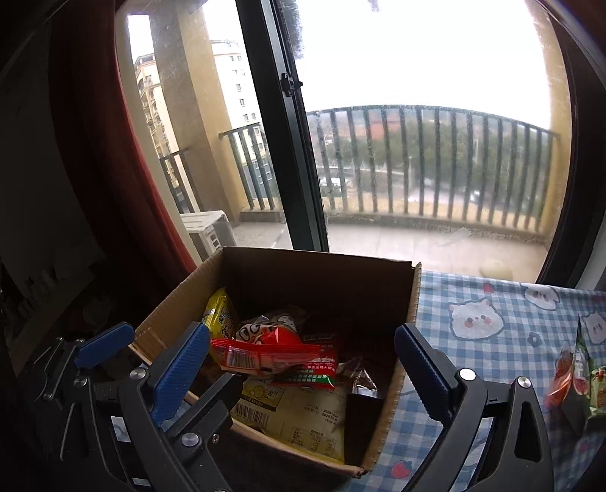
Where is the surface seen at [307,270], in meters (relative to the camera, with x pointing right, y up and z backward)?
(0.007, -0.012, -0.264)

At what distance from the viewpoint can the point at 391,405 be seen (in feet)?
0.36

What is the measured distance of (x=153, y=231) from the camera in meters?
0.60

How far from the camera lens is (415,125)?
41.8cm

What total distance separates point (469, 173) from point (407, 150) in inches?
6.50

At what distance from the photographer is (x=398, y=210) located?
56.9 centimetres

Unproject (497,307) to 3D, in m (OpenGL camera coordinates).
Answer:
(0.333, -0.080, -0.286)

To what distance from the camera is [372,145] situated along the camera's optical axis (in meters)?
0.49

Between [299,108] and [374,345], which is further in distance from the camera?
[299,108]

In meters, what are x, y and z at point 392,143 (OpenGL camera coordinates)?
(0.212, 0.273, -0.468)

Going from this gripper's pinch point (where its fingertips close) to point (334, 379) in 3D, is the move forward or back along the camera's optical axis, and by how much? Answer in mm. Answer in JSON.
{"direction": "forward", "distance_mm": 64}

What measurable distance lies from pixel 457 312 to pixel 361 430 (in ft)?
0.81

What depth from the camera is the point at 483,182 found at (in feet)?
1.36

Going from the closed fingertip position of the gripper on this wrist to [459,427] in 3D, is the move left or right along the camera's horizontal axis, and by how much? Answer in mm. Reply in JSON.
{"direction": "right", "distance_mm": 42}

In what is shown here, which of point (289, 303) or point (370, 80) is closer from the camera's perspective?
point (289, 303)

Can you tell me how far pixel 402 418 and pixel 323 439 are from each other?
112 mm

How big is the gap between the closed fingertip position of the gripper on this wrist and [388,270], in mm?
124

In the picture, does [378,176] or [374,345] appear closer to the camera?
[374,345]

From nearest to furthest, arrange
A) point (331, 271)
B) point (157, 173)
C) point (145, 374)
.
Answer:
point (145, 374) < point (331, 271) < point (157, 173)

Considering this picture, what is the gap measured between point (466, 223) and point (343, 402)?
0.55 m

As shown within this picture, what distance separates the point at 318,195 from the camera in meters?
0.62

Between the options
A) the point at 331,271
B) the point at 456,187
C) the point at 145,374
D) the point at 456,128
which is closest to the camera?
the point at 145,374

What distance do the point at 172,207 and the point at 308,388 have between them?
1.14m

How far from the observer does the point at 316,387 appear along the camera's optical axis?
0.19m

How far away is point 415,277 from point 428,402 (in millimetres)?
142

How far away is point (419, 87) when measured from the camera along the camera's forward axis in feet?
1.17

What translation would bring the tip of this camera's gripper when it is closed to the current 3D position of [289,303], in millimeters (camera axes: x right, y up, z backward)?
(-17, -23, -183)
